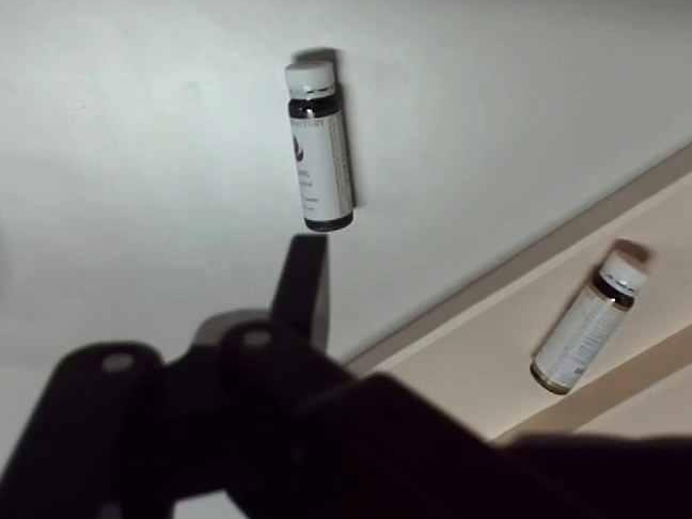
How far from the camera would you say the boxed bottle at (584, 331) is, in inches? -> 15.2 inches
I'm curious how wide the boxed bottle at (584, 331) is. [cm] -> 2.5 centimeters
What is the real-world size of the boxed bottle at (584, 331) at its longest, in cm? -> 8.5 centimeters
